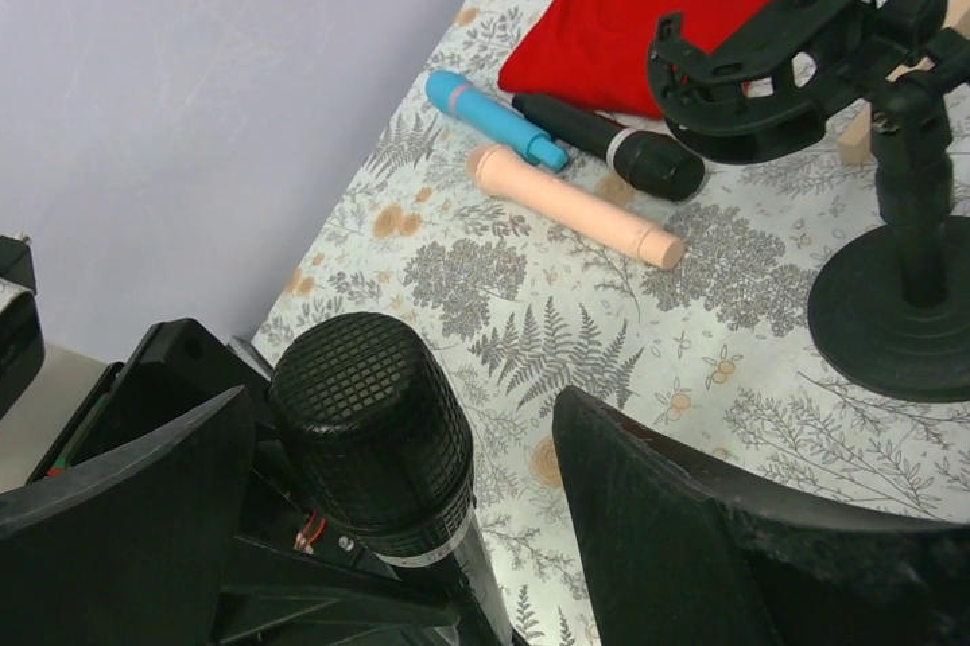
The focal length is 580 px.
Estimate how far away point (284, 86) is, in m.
0.722
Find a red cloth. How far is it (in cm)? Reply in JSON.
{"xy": [577, 61], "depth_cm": 54.6}
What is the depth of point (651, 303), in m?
0.435
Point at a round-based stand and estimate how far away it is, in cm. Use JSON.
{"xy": [893, 343], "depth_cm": 31.6}
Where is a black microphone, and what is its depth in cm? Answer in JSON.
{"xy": [373, 429], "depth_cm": 11.8}
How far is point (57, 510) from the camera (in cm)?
7.1
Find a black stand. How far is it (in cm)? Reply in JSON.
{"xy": [889, 299], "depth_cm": 32.2}
